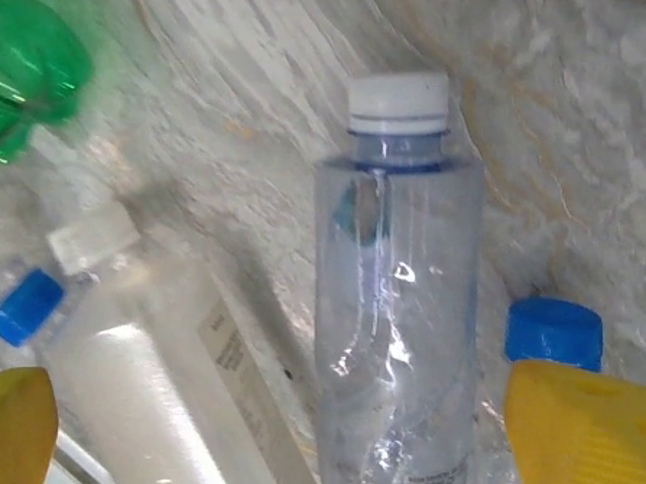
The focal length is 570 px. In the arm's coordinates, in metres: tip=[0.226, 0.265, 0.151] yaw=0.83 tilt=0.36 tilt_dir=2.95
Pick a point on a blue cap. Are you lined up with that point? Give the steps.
Blue cap: pixel (548, 328)
Spot straight below the gripper: (333, 250)
Offset right in the picture ≈ 0.069 m
Offset up in the picture ≈ -0.028 m
Picture right, in the arm's axes = (cos(yaw), sin(yaw)) = (cos(0.83), sin(0.83)) = (0.675, 0.738)
Picture up, in the arm's axes = (-sin(yaw), cos(yaw)) = (-0.738, 0.675)
Move = offset right × picture right + offset up × picture up = 0.069 × (0.675, 0.738) + (-0.028) × (-0.738, 0.675) = (0.067, 0.032) m
Goal = tip + move = (0.226, 0.265) + (0.067, 0.032) = (0.293, 0.297) m
Distance to move = √(0.067² + 0.032²) = 0.074 m
Lined up (within 0.02 m)? 0.074 ≥ 0.02, so no
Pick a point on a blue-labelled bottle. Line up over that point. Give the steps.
Blue-labelled bottle: pixel (396, 202)
Spot straight below the gripper: (333, 250)
Offset right in the picture ≈ 0.020 m
Offset up in the picture ≈ 0.017 m
Picture right, in the arm's axes = (cos(yaw), sin(yaw)) = (cos(0.83), sin(0.83)) = (0.675, 0.738)
Picture up, in the arm's axes = (-sin(yaw), cos(yaw)) = (-0.738, 0.675)
Move = offset right × picture right + offset up × picture up = 0.020 × (0.675, 0.738) + 0.017 × (-0.738, 0.675) = (0.001, 0.026) m
Goal = tip + move = (0.226, 0.265) + (0.001, 0.026) = (0.227, 0.291) m
Distance to move = √(0.001² + 0.026²) = 0.026 m
Already lined up (within 0.02 m)? 0.026 ≥ 0.02, so no
